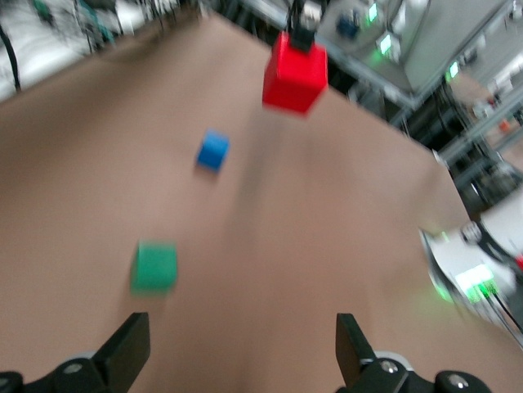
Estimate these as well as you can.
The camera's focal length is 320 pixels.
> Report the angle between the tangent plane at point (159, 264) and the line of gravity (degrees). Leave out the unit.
88
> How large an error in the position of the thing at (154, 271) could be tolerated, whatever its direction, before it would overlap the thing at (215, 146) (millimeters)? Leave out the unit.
224
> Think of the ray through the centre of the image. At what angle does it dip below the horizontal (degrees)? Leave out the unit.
40
